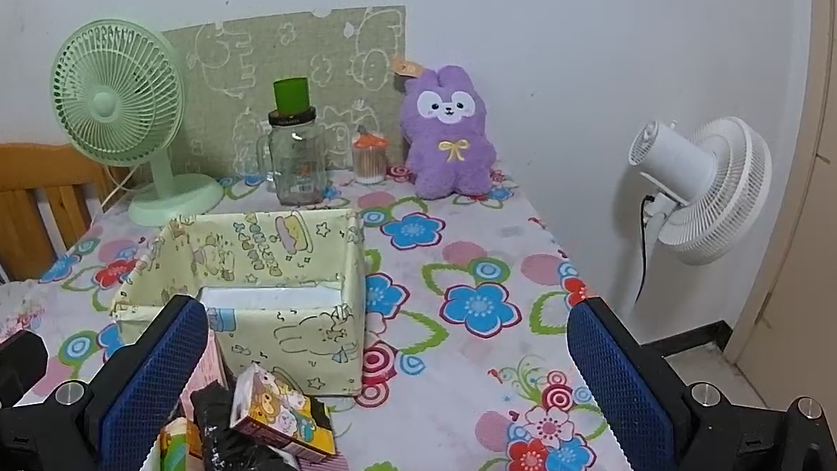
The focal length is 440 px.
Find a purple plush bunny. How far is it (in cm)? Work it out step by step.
Location: (450, 156)
Edge pixels: (406, 137), (484, 127)
Apparent size = sqrt((484 - 406)**2 + (137 - 127)**2) = 79 px
True size ~ 12.3 cm
Depth = focal length * true size / apparent size = 440 * 12.3 / 79 = 68.5 cm
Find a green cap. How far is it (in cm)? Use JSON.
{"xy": [290, 92], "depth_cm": 60.8}
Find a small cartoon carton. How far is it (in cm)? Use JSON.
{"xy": [274, 414], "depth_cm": 24.9}
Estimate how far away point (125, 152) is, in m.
0.540
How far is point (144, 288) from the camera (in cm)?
33.1
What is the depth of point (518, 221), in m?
0.576
